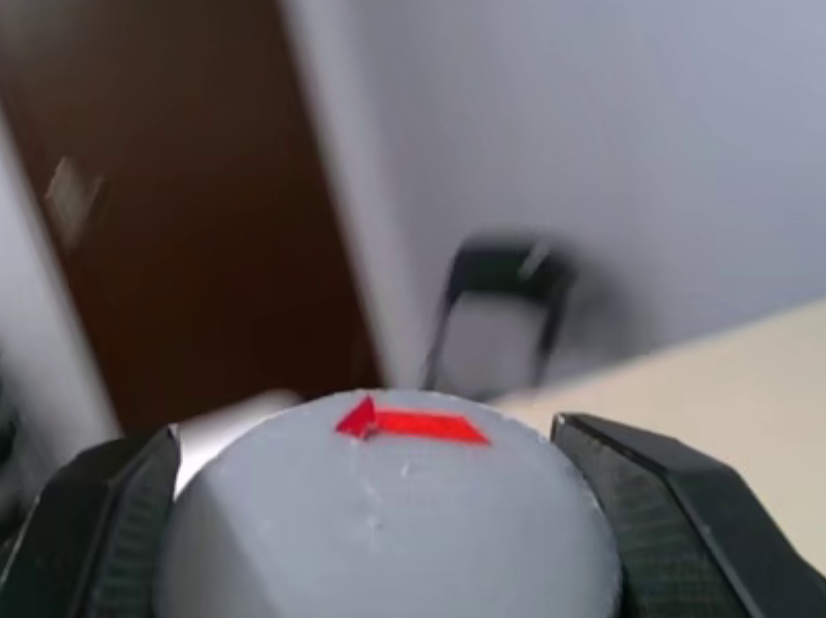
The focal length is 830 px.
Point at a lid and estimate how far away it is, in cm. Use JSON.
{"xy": [387, 585], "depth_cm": 8.0}
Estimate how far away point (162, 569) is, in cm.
8.5
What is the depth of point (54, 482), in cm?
8.0
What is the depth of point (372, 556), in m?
0.083
